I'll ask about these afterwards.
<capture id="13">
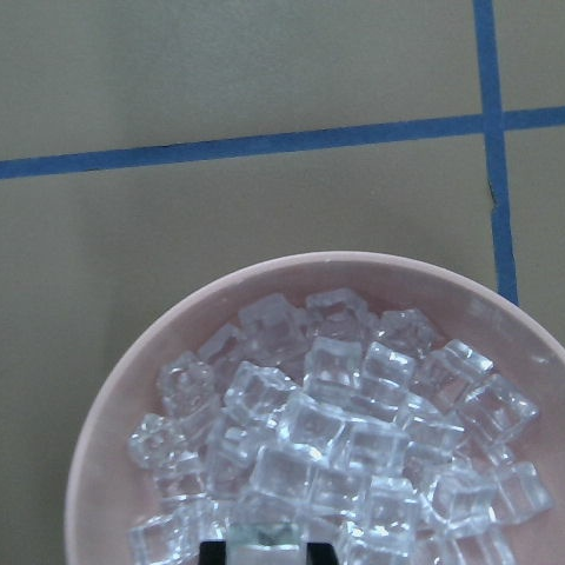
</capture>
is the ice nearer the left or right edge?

right

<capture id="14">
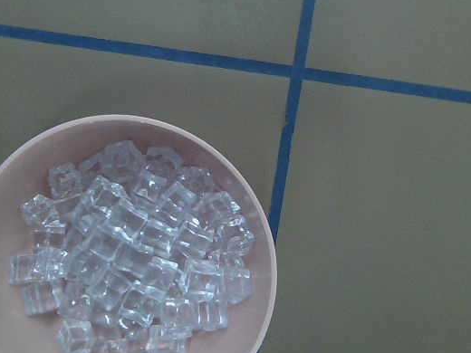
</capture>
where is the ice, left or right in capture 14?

left

